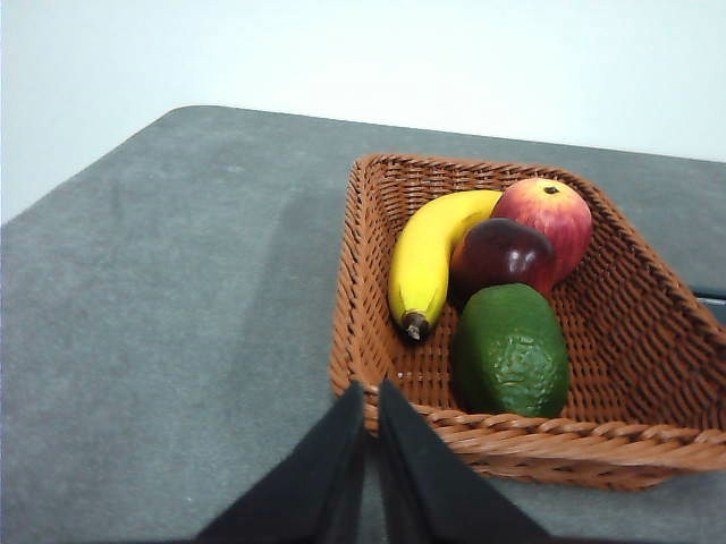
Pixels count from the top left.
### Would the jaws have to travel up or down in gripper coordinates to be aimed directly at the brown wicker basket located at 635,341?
Down.

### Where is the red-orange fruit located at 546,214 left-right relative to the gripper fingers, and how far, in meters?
0.11 m to the right.

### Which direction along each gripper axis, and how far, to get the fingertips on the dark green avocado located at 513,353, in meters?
0.06 m to the right / 0.05 m down / 0.11 m forward.

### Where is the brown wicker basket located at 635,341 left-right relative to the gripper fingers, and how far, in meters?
0.15 m to the right.

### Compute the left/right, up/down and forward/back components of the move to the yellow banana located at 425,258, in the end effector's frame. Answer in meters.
0.03 m to the right / 0.03 m down / 0.20 m forward.

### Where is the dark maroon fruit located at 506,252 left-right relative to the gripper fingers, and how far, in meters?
0.08 m to the right.

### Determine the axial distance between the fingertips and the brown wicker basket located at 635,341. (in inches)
6 in.

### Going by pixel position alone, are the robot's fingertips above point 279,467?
Yes.

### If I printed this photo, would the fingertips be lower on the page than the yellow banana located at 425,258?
Yes.

